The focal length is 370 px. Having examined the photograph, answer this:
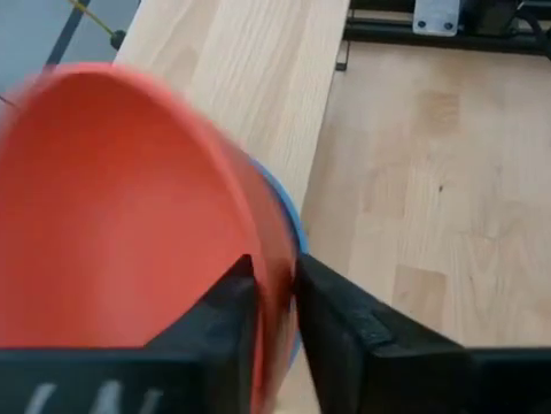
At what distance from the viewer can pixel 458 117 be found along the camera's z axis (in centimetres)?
43.8

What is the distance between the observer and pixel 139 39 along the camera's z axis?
33.5 centimetres

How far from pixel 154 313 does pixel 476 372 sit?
15.3 centimetres

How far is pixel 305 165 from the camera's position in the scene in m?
0.27

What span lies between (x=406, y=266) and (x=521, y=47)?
11.44 inches

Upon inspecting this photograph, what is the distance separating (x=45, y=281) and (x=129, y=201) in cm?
5.4

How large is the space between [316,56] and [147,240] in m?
0.21

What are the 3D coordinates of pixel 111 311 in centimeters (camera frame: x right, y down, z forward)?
(-7.8, 4.9, 17.0)

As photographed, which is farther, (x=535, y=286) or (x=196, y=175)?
(x=535, y=286)

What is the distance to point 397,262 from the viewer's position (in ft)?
1.28

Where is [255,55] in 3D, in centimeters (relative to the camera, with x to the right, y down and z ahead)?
(-1.7, -12.7, 31.2)

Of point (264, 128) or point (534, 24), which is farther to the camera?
point (534, 24)

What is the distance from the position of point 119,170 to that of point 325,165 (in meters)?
0.30

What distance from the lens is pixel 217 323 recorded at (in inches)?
2.55

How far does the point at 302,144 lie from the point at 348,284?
0.20 m

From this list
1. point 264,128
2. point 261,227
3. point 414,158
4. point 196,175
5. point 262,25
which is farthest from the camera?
point 414,158

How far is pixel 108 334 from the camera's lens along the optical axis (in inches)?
6.61

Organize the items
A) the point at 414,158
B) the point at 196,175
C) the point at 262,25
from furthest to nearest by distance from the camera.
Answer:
the point at 414,158
the point at 262,25
the point at 196,175

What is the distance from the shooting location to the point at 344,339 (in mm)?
70

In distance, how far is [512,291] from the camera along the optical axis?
14.60 inches

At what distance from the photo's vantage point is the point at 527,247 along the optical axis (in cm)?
38.4

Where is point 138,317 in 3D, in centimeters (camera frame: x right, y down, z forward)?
(-6.4, 5.2, 16.8)

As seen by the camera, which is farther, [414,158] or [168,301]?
[414,158]
